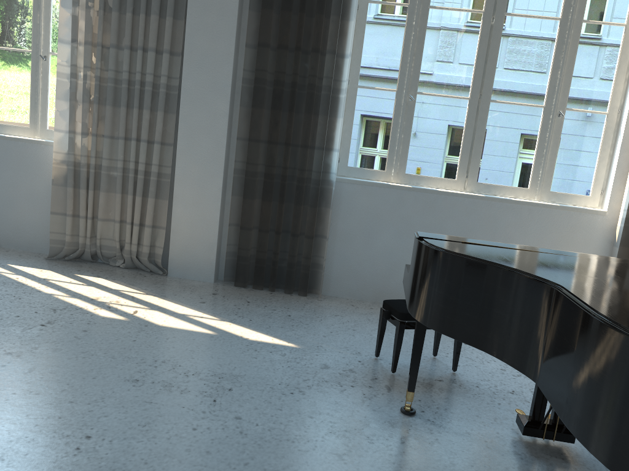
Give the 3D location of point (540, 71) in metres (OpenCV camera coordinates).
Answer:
(1.62, -1.23, 3.91)

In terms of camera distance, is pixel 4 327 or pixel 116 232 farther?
pixel 116 232

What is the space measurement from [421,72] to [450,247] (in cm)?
239

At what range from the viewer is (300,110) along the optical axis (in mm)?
4038

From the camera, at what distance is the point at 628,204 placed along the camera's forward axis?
374 cm

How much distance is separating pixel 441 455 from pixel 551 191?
2.57 m

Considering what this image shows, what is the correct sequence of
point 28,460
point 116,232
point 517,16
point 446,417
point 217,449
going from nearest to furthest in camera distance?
point 28,460 < point 217,449 < point 446,417 < point 517,16 < point 116,232

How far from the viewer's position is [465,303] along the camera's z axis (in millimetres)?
1861

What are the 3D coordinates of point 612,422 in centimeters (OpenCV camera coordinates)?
(63, 38, 116)

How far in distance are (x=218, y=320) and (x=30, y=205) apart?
216cm

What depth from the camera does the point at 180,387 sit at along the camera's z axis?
242 centimetres

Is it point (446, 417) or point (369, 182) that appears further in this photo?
point (369, 182)

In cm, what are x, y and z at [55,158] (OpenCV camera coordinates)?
(-200, -65, 421)

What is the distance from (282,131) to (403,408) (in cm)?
233

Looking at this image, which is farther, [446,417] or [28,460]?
[446,417]

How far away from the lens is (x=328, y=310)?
3.86 m

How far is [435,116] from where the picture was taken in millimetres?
4040

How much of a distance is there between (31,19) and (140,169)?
1518 mm

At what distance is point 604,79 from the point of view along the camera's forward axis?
3.86 meters

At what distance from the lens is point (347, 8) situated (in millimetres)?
3885

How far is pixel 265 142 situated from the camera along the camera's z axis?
410 centimetres

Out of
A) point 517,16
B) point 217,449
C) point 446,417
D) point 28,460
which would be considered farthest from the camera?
point 517,16

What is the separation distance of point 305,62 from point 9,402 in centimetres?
291
